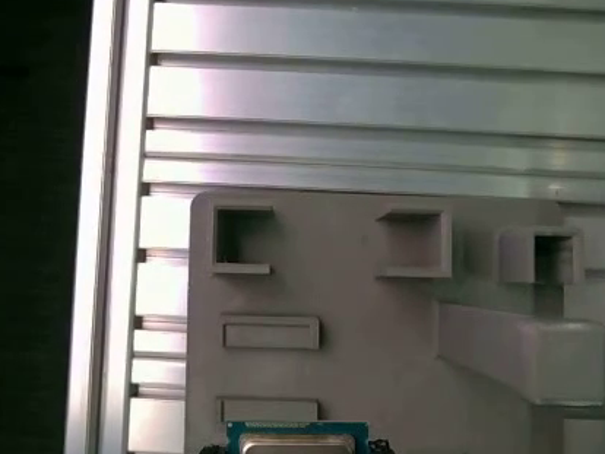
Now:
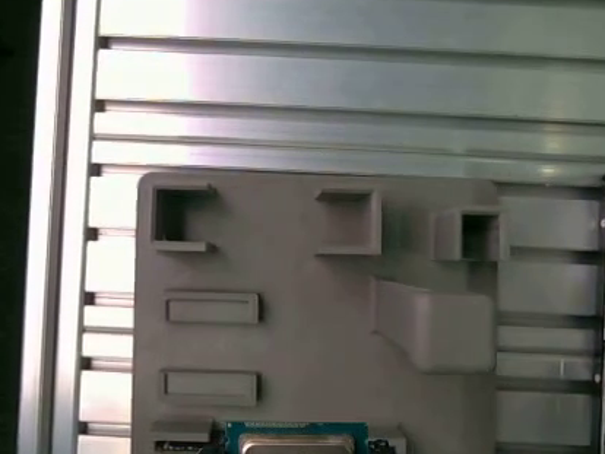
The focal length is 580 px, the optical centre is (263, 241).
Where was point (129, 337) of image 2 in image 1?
[180, 363]
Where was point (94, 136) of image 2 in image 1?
[145, 154]
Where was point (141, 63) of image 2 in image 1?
[193, 80]
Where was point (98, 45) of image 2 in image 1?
[149, 62]
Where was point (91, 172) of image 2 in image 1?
[141, 192]
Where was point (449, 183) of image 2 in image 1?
[512, 203]
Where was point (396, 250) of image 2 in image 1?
[460, 272]
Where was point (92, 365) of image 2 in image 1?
[141, 392]
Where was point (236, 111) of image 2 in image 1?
[291, 129]
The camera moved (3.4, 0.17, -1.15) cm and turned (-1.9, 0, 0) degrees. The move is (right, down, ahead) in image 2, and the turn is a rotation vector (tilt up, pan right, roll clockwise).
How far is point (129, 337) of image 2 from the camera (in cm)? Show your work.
Match in image 1: (180, 363)
Lens distortion: small
With the camera's turn undone = (180, 363) rotated by (1.9, 0, 0) degrees = (181, 343)
Disparity in x = 181 − 129 = 52 px
Pixels from centre = 181 − 263 = -82 px
Depth = (focal length × move right − pixels from centre × move ahead) ÷ disparity = (580 × 3.4 − (-82) × (-1.15)) ÷ 52 = (1972 − 94.3) ÷ 52 = 1877.7 ÷ 52 = 36.1 cm
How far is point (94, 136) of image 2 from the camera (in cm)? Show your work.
Match in image 1: (145, 154)
Lens distortion: small
With the camera's turn undone = (145, 154) rotated by (1.9, 0, 0) degrees = (144, 134)
Disparity in x = 144 − 94 = 50 px
Pixels from centre = 144 − 263 = -119 px
Depth = (focal length × move right − pixels from centre × move ahead) ÷ disparity = (580 × 3.4 − (-119) × (-1.15)) ÷ 50 = (1972 − 136.85) ÷ 50 = 1835.15 ÷ 50 = 36.7 cm
